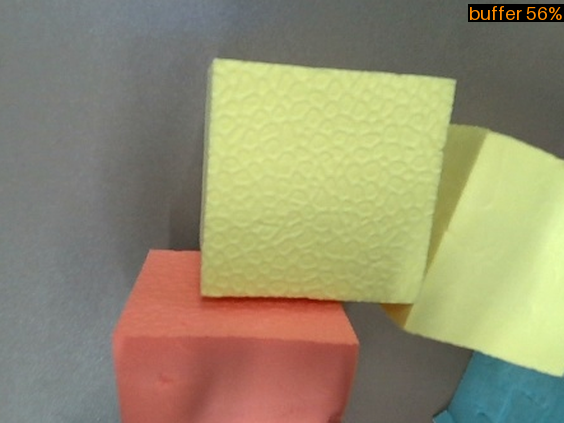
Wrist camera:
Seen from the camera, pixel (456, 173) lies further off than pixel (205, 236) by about 31 mm.
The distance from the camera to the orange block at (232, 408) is 107 mm.
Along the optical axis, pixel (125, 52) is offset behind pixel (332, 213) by 61 mm.
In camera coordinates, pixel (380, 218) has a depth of 111 mm.
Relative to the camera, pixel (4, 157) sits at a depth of 171 mm.
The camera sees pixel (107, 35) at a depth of 168 mm.
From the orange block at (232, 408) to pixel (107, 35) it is 129 mm.
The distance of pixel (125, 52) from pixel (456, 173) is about 115 mm.
